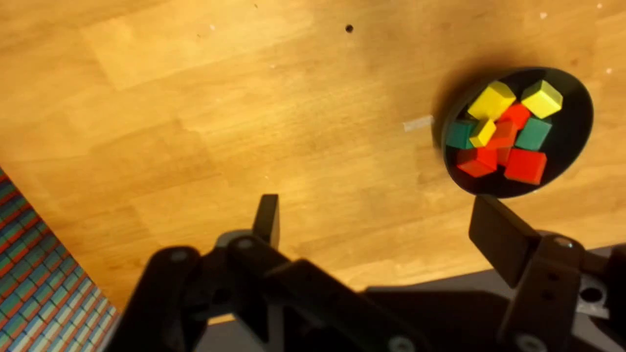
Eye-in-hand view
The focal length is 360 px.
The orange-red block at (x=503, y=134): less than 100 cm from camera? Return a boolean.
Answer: True
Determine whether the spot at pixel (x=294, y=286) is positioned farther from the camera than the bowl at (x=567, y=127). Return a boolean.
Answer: False
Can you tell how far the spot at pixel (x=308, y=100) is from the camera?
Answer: Around 46.8 cm
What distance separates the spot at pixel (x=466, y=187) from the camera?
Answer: Around 48.2 cm
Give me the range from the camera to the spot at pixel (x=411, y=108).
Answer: Around 47.2 cm
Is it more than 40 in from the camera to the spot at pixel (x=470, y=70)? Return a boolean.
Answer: False
